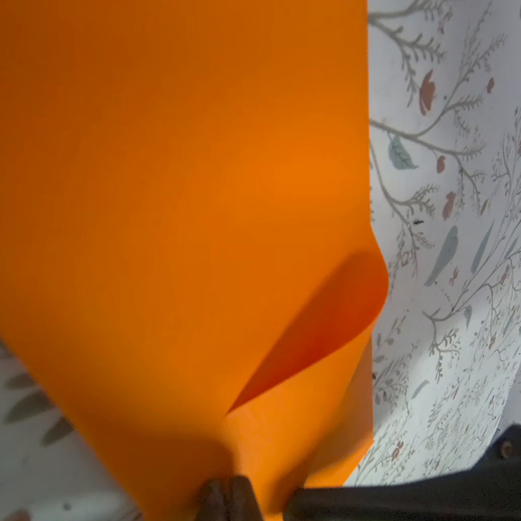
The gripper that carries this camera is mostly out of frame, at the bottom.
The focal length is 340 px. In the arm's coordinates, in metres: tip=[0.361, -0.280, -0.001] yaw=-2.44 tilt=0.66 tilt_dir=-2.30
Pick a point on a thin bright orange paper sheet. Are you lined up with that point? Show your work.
Thin bright orange paper sheet: at (118, 155)
Spot straight below the gripper: (217, 486)
Offset right in the image ≈ -0.020 m
Offset up in the image ≈ 0.082 m
Image right, in the arm's axes = (cos(yaw), sin(yaw)) = (cos(-2.44), sin(-2.44)) = (-0.764, -0.645)
Image up, in the arm's axes = (-sin(yaw), cos(yaw)) = (0.645, -0.764)
Move = offset right × image right + offset up × image up = -0.020 × (-0.764, -0.645) + 0.082 × (0.645, -0.764) = (0.068, -0.050) m
New position = tip + move = (0.361, -0.280) + (0.068, -0.050) = (0.429, -0.330) m
Length of the move = √(0.068² + (-0.050)²) = 0.084 m
Lined up (within 0.02 m)? 0.084 ≥ 0.02, so no
